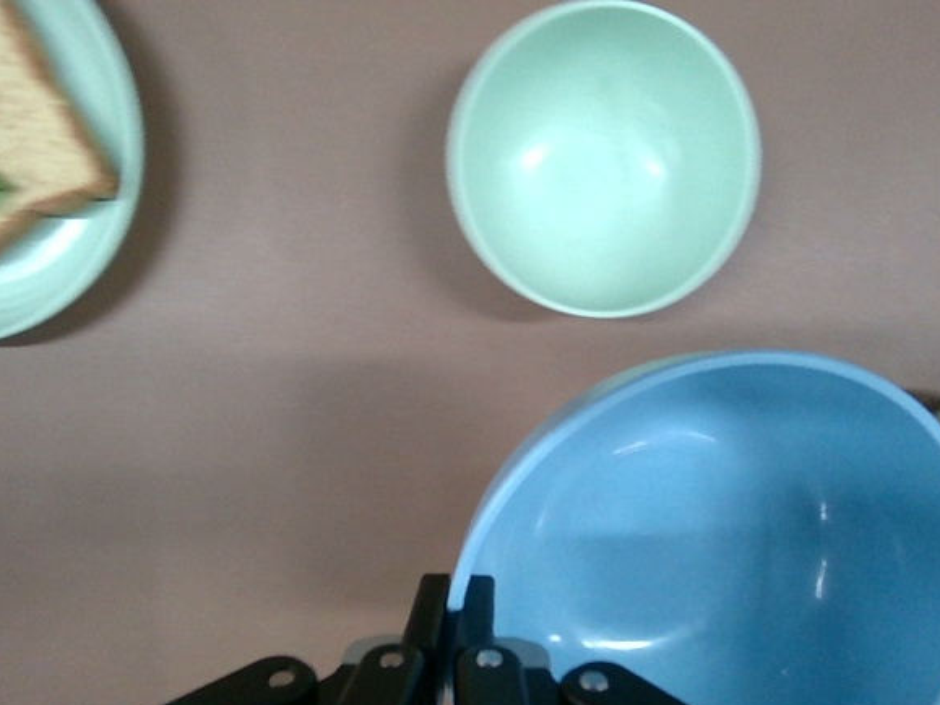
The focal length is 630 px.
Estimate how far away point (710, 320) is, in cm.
34.1
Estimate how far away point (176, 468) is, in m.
0.337
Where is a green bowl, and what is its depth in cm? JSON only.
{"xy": [604, 138], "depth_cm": 31.4}
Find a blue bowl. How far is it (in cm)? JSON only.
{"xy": [747, 528], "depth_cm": 19.2}
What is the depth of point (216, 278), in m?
0.326
